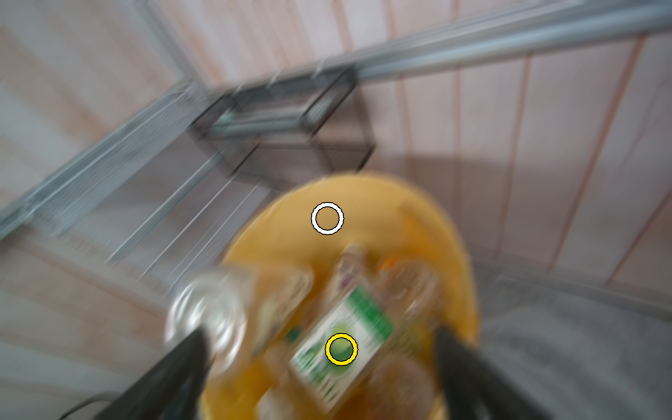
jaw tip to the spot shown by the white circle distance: 25.5 cm.
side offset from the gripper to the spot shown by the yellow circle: Right: 2.3 cm.
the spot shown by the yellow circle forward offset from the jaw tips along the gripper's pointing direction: 8.0 cm.
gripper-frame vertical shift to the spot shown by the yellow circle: Down: 12.7 cm.
